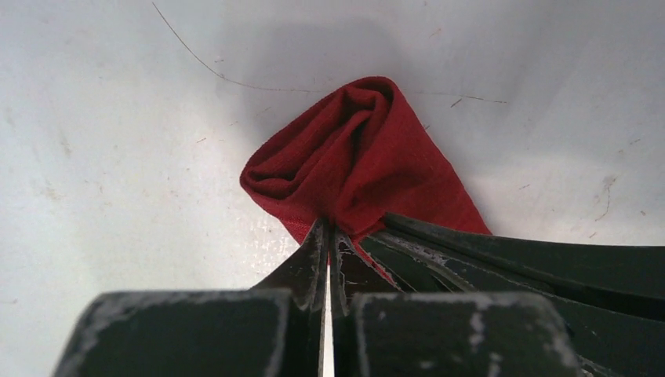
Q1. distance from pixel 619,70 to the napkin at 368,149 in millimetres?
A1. 148 mm

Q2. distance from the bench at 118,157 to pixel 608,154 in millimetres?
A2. 279 mm

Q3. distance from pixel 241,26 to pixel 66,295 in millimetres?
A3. 196 mm

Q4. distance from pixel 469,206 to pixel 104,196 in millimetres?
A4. 197 mm

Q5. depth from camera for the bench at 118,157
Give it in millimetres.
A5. 159 mm

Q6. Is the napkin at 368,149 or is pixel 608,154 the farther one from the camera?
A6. pixel 608,154

